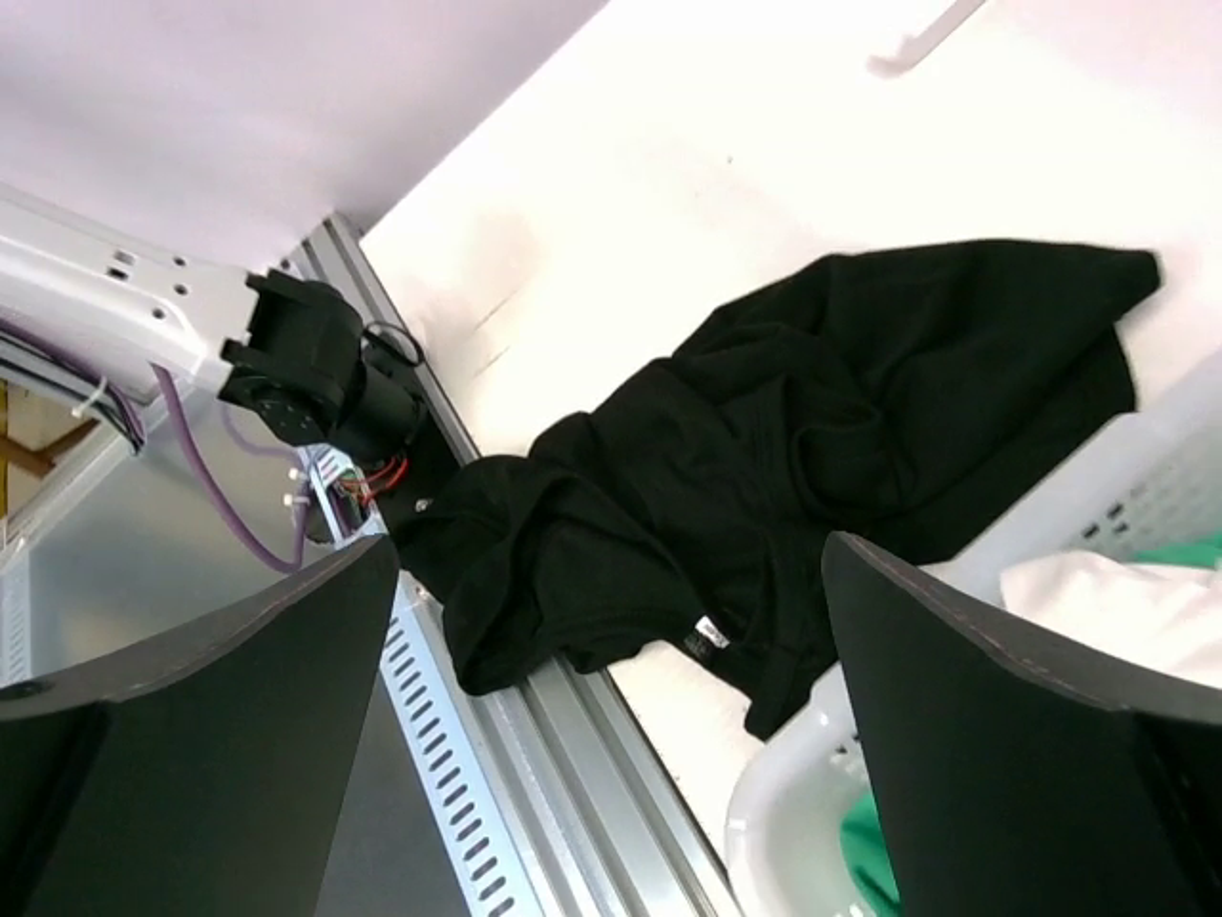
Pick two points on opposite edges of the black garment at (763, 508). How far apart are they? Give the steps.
True size: about 40.3 cm
Edge pixels: (472, 690), (1156, 264)
Apparent size = sqrt((1156 - 472)^2 + (690 - 264)^2) = 806 px
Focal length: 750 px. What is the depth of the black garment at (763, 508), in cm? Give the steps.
Distance = focal length * true size / apparent size = 750 * 40.3 / 806 = 37.5 cm
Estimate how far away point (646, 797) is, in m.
0.368
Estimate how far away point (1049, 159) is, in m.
0.407
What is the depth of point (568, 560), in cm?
39.6
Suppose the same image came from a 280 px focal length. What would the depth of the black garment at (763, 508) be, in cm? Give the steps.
Distance = focal length * true size / apparent size = 280 * 40.3 / 806 = 14.0 cm
